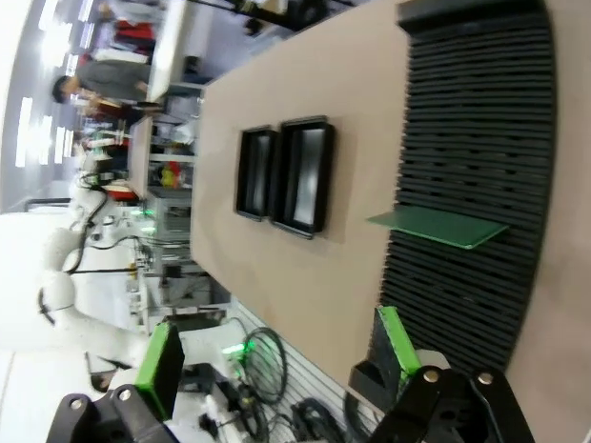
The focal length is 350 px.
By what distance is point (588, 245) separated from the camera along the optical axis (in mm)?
220

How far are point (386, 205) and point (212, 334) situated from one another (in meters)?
0.84

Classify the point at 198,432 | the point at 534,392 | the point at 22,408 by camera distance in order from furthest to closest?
the point at 22,408 → the point at 198,432 → the point at 534,392

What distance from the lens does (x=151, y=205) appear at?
2.82m

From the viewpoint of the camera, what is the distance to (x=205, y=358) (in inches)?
40.28

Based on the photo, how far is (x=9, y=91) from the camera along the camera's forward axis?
2.77 m

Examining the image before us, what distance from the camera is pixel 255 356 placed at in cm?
103.9

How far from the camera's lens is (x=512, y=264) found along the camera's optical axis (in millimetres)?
270

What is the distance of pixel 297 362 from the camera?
0.86m

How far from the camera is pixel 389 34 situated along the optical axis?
16.43 inches

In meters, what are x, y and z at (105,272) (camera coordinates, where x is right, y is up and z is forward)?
(-1.596, -0.423, 2.577)

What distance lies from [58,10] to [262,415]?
18.789 ft

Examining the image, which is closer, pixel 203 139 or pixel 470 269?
pixel 470 269

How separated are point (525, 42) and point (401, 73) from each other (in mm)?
182

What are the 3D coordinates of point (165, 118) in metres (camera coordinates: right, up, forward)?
(-1.777, 1.420, 4.371)

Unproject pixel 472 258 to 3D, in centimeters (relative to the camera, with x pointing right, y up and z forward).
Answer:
(17.3, -3.5, 30.7)

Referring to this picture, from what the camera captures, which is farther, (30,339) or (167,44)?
(30,339)

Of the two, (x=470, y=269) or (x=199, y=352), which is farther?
(x=199, y=352)

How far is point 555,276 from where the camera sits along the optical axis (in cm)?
24.6

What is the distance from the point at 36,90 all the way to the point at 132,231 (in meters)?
3.35

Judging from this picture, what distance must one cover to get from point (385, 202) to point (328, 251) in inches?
5.33

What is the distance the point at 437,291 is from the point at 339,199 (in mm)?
216

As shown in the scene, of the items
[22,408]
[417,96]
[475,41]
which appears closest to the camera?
[475,41]
